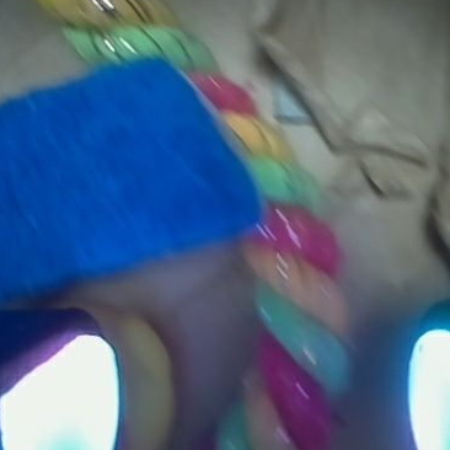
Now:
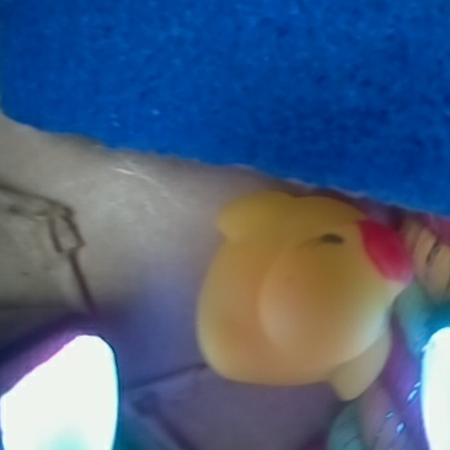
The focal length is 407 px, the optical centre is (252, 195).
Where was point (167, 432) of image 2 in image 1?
out of view
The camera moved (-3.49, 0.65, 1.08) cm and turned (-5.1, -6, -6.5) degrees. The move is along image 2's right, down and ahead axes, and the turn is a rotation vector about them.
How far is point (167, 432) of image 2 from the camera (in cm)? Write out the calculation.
Match in image 1: out of view, so can't triangulate
Depth ≈ 7.6 cm
